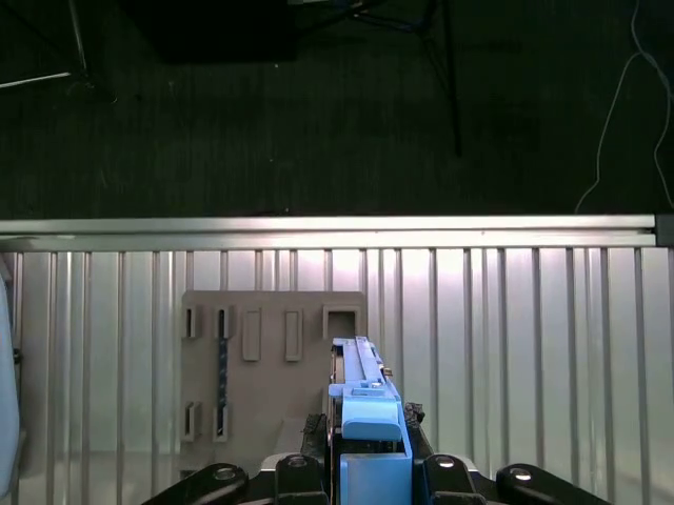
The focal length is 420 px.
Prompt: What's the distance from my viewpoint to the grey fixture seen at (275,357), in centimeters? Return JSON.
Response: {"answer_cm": 46.1}

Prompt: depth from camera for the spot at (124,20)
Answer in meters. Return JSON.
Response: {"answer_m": 1.313}

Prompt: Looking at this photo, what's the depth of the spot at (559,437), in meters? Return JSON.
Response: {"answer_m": 0.468}

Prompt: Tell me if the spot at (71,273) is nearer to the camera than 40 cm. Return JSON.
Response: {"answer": false}

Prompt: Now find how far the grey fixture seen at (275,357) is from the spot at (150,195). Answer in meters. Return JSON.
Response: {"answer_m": 1.035}

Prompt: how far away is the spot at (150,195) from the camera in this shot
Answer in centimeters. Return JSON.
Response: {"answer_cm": 130.3}

